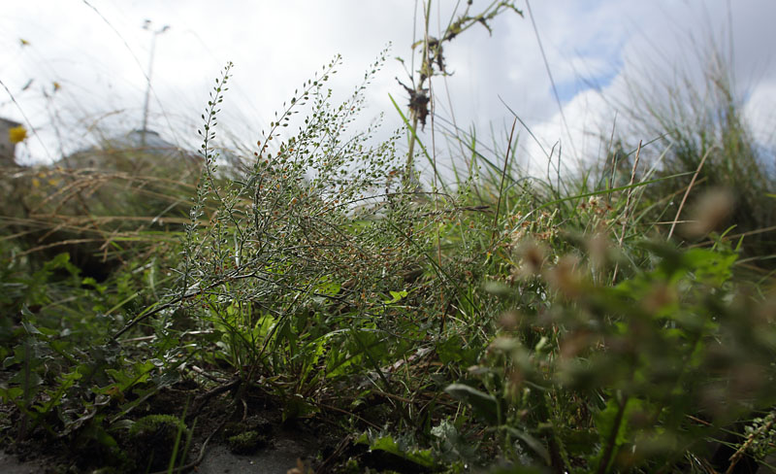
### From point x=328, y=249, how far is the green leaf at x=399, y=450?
around 14 cm

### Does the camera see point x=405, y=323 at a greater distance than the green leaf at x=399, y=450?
yep

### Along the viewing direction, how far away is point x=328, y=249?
around 40 cm

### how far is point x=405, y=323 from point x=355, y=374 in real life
around 6 cm

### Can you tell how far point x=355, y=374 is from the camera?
around 41 cm

